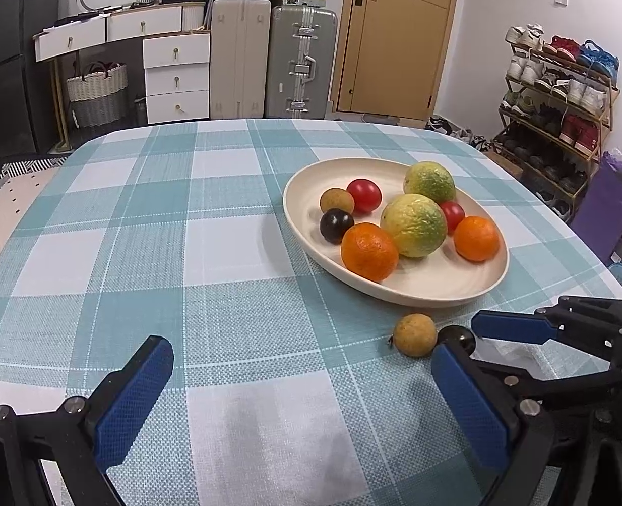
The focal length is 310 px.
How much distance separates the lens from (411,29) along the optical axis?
1.928 meters

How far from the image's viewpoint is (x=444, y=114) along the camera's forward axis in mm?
2455

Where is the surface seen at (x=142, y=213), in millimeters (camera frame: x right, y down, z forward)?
(-173, -40, 284)

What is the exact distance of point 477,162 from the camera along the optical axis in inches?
20.86

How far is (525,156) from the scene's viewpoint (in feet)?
4.998

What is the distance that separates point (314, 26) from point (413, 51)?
1.123 meters

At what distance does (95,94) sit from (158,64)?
0.432 meters

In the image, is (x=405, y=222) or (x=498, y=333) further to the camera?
(x=405, y=222)

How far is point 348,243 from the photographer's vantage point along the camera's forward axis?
229 mm

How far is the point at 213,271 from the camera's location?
23.9 centimetres

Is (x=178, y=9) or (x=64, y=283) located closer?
(x=64, y=283)

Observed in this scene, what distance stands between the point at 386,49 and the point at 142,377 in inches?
103.96

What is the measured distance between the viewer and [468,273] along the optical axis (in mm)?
266

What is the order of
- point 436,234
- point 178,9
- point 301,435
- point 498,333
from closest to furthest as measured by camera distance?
point 301,435, point 498,333, point 436,234, point 178,9

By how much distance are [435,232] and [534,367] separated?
0.484 ft

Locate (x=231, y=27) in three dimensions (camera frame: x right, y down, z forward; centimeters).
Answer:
(-43.1, -124.4, 133.8)

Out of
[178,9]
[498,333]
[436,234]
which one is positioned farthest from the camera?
[178,9]

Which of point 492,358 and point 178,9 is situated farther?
point 178,9

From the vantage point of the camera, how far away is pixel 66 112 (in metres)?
1.437

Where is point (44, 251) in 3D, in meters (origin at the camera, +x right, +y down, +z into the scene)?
(-0.261, 0.000, 0.220)

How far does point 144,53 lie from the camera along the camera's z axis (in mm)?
1302

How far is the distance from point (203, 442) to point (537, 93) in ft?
7.502

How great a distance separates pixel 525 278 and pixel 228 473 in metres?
0.329
